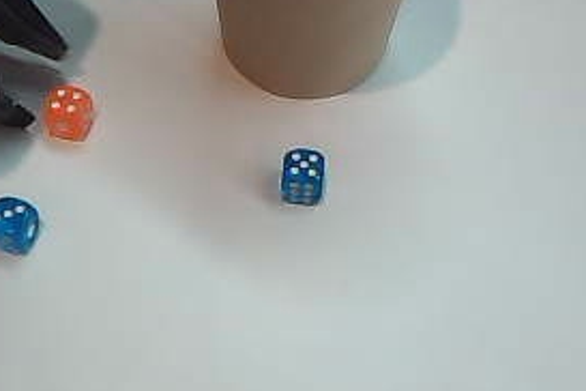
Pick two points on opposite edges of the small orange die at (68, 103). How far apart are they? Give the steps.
Physical size: about 1.7 cm
Edge pixels: (68, 84), (68, 140)
Size in pixels = 140 - 84 = 56 px
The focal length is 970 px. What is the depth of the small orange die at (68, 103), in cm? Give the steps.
Distance = focal length * physical size / size in pixels = 970 * 1.7 / 56 = 29.4 cm
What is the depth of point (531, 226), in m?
0.271
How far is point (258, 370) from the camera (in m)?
0.250
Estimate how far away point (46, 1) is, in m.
0.329
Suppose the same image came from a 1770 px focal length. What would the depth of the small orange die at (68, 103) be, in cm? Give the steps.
Distance = focal length * physical size / size in pixels = 1770 * 1.7 / 56 = 53.7 cm
